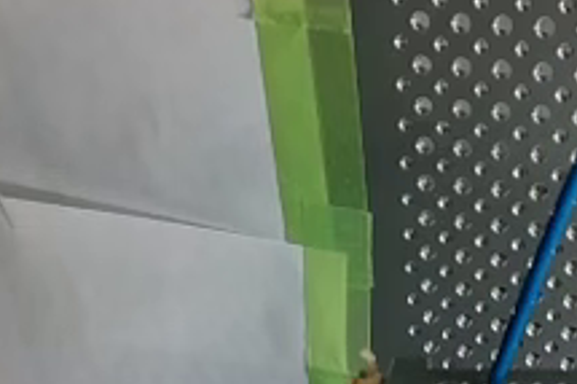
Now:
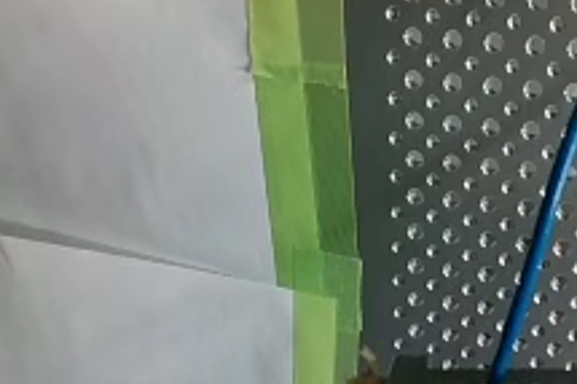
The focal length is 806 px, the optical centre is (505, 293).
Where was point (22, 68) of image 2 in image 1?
[19, 23]
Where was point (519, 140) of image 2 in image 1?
[531, 83]
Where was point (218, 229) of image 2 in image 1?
[224, 185]
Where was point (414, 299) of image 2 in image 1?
[426, 253]
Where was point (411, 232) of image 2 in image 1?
[422, 183]
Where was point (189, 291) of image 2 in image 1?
[197, 250]
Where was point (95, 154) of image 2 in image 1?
[96, 110]
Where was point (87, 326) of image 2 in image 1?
[95, 289]
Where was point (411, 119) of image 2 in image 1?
[419, 63]
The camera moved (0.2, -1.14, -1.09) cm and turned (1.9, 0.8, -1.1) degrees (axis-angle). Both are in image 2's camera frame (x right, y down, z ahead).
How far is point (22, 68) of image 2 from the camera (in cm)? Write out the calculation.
Match in image 1: (19, 23)
Lens distortion: small
With the camera's turn undone = (19, 23) rotated by (-1.9, -0.8, 1.1) degrees = (14, 41)
Parallax in y = 41 - 68 = -27 px
Pixels from centre = 41 - 293 = -252 px
Depth = (focal length × move down - pixels from centre × move ahead) / parallax = (806 × (-1.14) - (-252) × (-1.09)) / (-27) = (-918.84 - 274.68) / (-27) = -1193.52 / (-27) = 44.2 cm
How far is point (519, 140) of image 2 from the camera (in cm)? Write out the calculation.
Match in image 1: (531, 83)
Lens distortion: small
With the camera's turn undone = (531, 83) rotated by (-1.9, -0.8, 1.1) degrees = (523, 112)
Parallax in y = 112 - 140 = -28 px
Pixels from centre = 112 - 293 = -181 px
Depth = (focal length × move down - pixels from centre × move ahead) / parallax = (806 × (-1.14) - (-181) × (-1.09)) / (-28) = (-918.84 - 197.29) / (-28) = -1116.13 / (-28) = 39.9 cm
